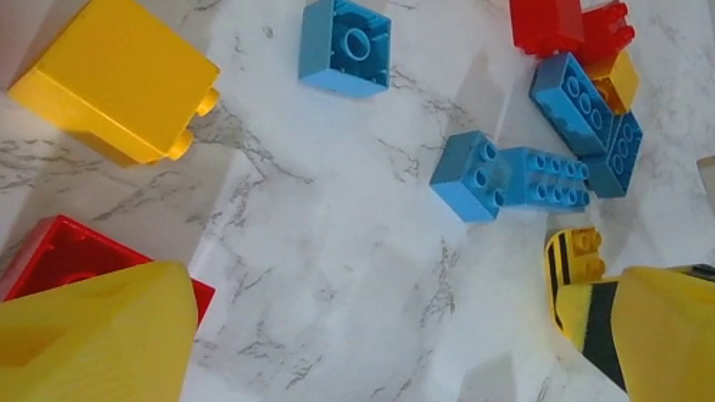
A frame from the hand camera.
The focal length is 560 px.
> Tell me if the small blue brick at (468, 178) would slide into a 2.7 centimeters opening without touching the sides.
No.
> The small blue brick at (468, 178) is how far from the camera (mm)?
259 millimeters.
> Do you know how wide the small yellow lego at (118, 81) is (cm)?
4.3 centimeters.
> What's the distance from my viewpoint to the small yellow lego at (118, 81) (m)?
0.145 meters.
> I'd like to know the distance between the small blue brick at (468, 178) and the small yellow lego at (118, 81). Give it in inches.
6.3 inches.
